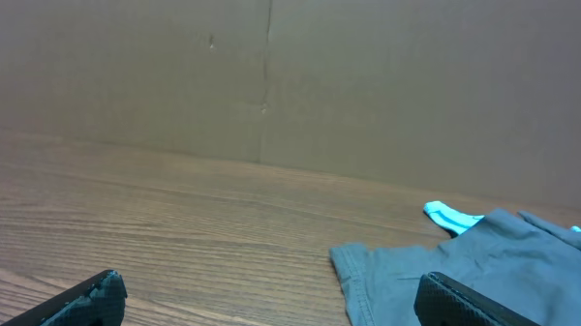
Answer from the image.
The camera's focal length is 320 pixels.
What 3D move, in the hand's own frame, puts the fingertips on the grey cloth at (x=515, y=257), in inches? Right: 11.4 in; down: 6.8 in; forward: 8.8 in.
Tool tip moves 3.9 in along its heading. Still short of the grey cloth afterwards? Yes.
